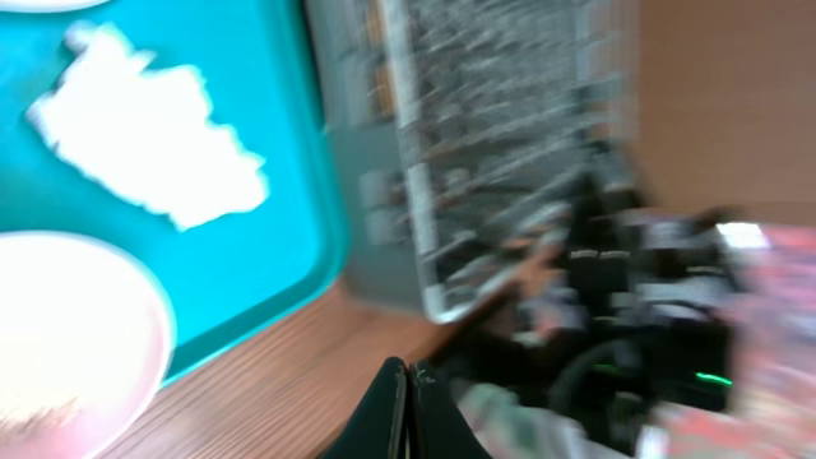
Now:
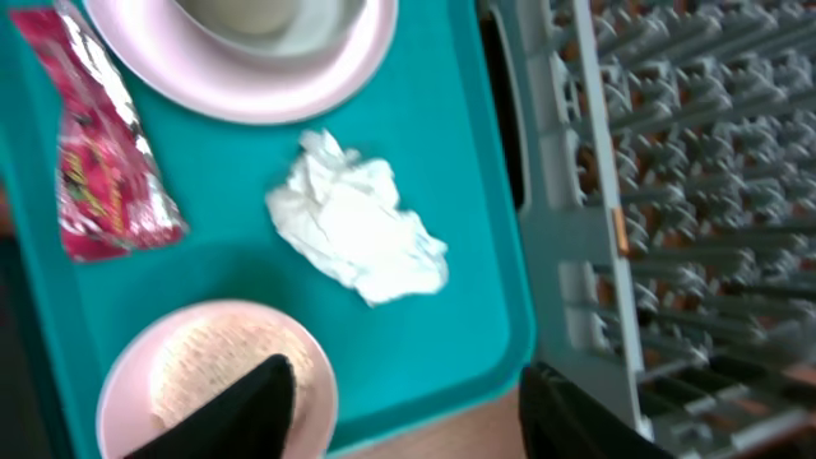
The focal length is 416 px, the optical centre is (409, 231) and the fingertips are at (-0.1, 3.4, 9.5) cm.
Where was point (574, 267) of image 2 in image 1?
[372, 177]
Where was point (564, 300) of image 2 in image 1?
[364, 207]
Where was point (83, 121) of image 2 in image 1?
out of view
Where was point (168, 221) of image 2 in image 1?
out of view
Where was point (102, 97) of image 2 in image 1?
out of view
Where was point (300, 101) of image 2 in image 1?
out of view
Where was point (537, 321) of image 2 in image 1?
[341, 229]
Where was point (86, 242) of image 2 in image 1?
out of view
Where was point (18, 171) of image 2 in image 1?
out of view
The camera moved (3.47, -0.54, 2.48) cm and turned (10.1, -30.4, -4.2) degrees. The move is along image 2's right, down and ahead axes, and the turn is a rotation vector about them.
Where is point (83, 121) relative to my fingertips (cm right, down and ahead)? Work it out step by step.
Match in image 1: out of view, so can't triangulate
Estimated depth ≈ 23.0 cm
Right of the camera ≈ -18.3 cm
Down from the camera ≈ -6.2 cm
From the fingertips = (right, down, depth) - fingertips = (-18.3, -6.2, 23.0) - (-0.1, 3.4, 9.5) = (-18.2, -9.6, 13.5) cm
Between the fingers? no
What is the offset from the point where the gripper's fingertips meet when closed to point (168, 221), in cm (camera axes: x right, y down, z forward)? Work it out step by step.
Match in image 1: out of view, so can't triangulate
Estimated depth ≈ 24.8 cm
Right of the camera = (x - centre x) * depth / focal length = (168 - 409) * 24.8 / 416 = -14.4 cm
Down from the camera = (y - centre y) * depth / focal length = (221 - 231) * 24.8 / 416 = -0.6 cm
From the fingertips = (right, down, depth) - fingertips = (-14.4, -0.6, 24.8) - (-0.1, 3.4, 9.5) = (-14.3, -4.0, 15.3) cm
Between the fingers? no
